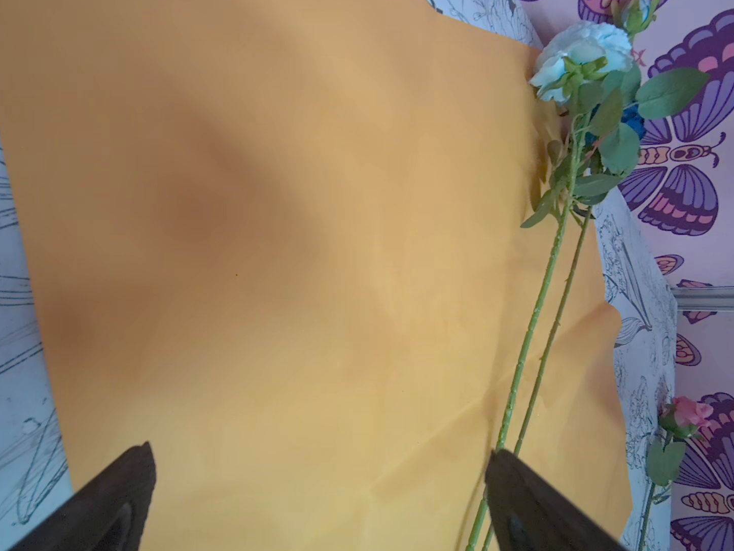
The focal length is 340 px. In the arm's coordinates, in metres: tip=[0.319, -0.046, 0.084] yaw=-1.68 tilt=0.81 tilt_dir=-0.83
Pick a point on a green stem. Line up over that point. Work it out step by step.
Green stem: at (575, 155)
Where the gripper would land: (219, 410)
Offset right in the picture ~ 0.322 m
Offset up in the picture ~ 0.178 m
Picture right, in the arm's axes = (cos(yaw), sin(yaw)) = (cos(-1.68), sin(-1.68)) = (-0.109, -0.994)
Picture up, in the arm's axes = (-sin(yaw), cos(yaw)) = (0.994, -0.109)
Move = offset right * picture right + offset up * picture up = 0.322 * (-0.109, -0.994) + 0.178 * (0.994, -0.109) = (0.142, -0.339) m
Target = tip + move = (0.319, -0.046) + (0.142, -0.339) = (0.461, -0.385) m
Length of the move = sqrt(0.142**2 + (-0.339)**2) = 0.368 m
Lined up before moving (within 0.02 m)? 0.368 >= 0.02, so no
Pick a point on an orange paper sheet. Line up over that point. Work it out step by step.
Orange paper sheet: at (274, 144)
Where the gripper would land: (219, 410)
Offset right in the picture ~ 0.024 m
Offset up in the picture ~ 0.122 m
Picture right, in the arm's axes = (cos(yaw), sin(yaw)) = (cos(-1.68), sin(-1.68)) = (-0.109, -0.994)
Picture up, in the arm's axes = (-sin(yaw), cos(yaw)) = (0.994, -0.109)
Move = offset right * picture right + offset up * picture up = 0.024 * (-0.109, -0.994) + 0.122 * (0.994, -0.109) = (0.119, -0.037) m
Target = tip + move = (0.319, -0.046) + (0.119, -0.037) = (0.438, -0.083) m
Length of the move = sqrt(0.119**2 + (-0.037)**2) = 0.125 m
Lined up before moving (within 0.02 m)? 0.125 >= 0.02, so no
